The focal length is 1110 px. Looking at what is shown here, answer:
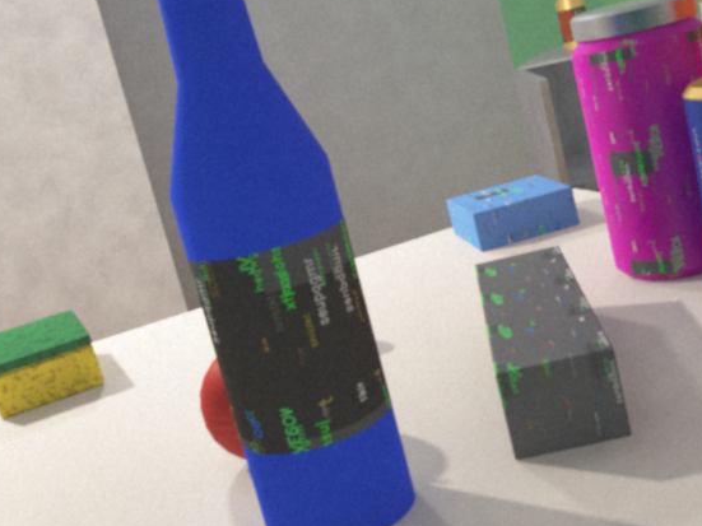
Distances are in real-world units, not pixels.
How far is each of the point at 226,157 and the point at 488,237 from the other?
1.409 ft

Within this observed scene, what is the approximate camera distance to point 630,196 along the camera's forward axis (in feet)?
2.004

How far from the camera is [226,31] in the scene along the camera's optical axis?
0.387m

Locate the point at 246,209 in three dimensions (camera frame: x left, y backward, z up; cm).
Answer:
(3.6, -38.4, 1.8)

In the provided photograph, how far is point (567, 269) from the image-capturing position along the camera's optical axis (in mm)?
555

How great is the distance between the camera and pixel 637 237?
61.6 centimetres

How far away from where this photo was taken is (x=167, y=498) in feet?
1.644

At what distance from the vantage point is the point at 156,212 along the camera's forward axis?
2324mm

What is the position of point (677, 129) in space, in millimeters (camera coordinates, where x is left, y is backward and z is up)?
(-175, -591, 72)

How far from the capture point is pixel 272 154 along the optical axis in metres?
0.386

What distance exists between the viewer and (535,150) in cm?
199.1

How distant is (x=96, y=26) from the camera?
7.338 ft

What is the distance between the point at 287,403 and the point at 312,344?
0.023m

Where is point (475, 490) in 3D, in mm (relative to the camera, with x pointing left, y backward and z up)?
(-48, -429, -88)
